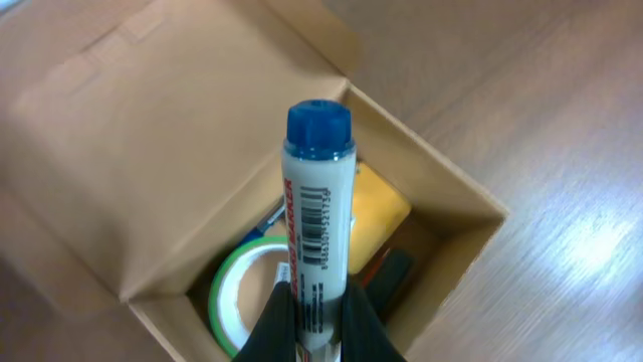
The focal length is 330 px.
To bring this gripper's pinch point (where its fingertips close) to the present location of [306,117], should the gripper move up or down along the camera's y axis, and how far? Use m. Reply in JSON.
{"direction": "up", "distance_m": 0.046}

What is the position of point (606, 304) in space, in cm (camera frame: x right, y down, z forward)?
(24.7, 10.6, 28.0)

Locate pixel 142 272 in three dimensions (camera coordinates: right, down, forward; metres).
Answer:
(-0.101, 0.051, 0.182)

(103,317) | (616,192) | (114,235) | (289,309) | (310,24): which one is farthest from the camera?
(616,192)

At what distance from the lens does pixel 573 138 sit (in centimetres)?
32.4

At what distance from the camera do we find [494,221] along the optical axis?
0.205 m

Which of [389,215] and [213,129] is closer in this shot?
[213,129]

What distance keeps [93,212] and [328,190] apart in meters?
0.179

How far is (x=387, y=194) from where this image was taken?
0.287 meters

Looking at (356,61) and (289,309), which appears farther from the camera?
(356,61)

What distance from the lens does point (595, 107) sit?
33.4 cm

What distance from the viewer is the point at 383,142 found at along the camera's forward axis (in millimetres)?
241

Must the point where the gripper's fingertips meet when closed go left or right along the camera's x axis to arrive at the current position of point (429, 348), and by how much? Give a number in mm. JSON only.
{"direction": "right", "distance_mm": 90}

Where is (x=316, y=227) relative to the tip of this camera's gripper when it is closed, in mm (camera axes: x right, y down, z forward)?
(0, -24, -27)

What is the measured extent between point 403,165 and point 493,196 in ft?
0.396

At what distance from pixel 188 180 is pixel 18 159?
0.093 metres

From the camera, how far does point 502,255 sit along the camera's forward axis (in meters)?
0.290

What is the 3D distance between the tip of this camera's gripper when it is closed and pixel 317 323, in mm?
14

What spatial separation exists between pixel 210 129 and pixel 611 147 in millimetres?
378

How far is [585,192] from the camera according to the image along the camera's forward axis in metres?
0.308

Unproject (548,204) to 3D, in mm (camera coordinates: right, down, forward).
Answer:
(213, 22, 304)

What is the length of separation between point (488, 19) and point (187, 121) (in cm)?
34.7

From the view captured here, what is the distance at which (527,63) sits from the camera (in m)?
0.348

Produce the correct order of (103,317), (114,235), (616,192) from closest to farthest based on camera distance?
(114,235) → (103,317) → (616,192)

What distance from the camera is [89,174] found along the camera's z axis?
0.188m

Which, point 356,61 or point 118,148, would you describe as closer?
point 118,148

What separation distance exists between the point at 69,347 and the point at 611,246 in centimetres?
47.7
